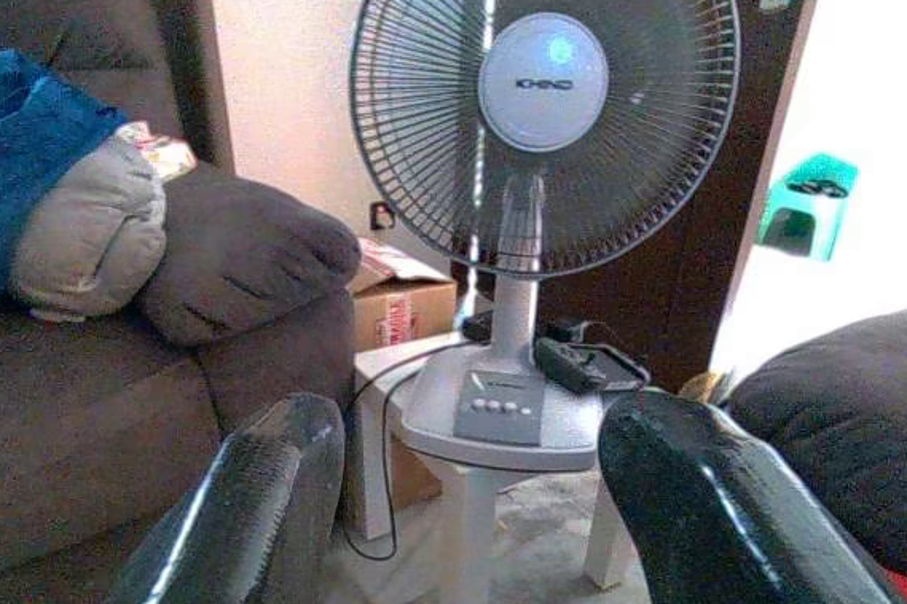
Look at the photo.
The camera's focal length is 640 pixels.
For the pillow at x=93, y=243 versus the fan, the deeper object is the pillow.
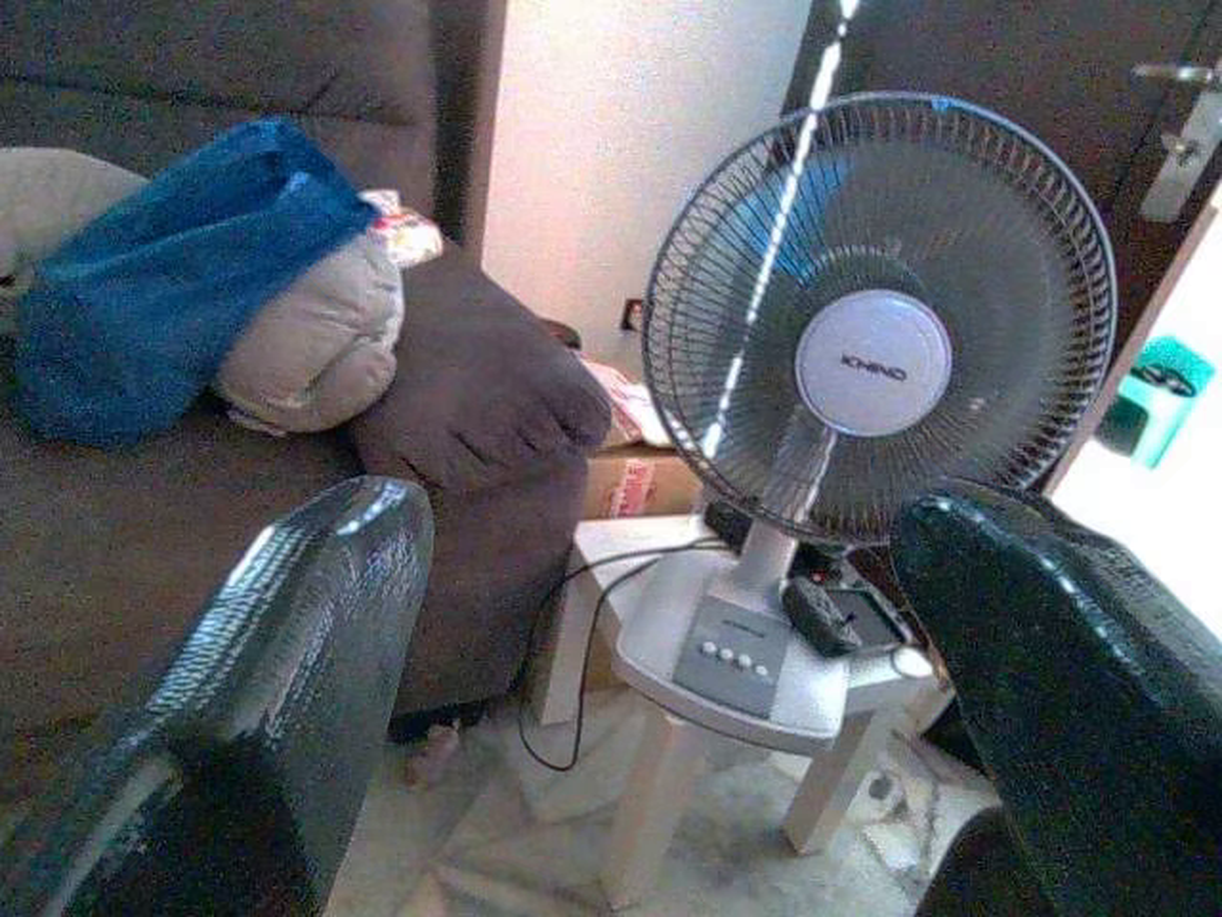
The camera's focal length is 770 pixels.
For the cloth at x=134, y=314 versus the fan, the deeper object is the cloth.
